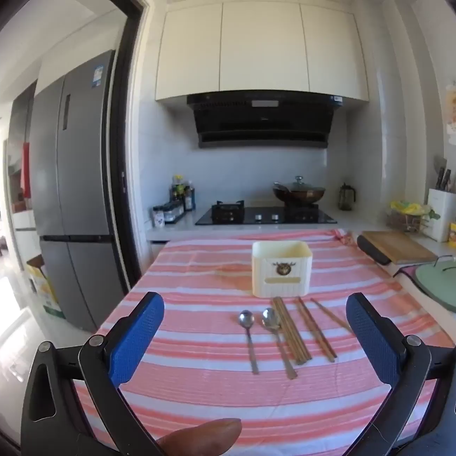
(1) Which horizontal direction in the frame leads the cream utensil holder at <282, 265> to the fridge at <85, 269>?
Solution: left
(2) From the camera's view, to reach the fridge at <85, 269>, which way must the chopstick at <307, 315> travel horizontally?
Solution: left
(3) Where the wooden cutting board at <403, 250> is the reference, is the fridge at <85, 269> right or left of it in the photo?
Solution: left
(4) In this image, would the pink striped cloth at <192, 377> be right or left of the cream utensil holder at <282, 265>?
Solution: left
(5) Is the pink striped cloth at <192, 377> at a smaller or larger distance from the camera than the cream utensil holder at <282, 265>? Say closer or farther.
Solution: closer
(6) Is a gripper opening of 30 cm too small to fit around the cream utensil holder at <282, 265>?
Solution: nope
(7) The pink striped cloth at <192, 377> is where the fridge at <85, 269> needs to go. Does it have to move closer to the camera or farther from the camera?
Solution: closer
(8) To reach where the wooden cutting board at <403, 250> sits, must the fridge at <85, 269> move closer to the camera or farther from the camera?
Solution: closer
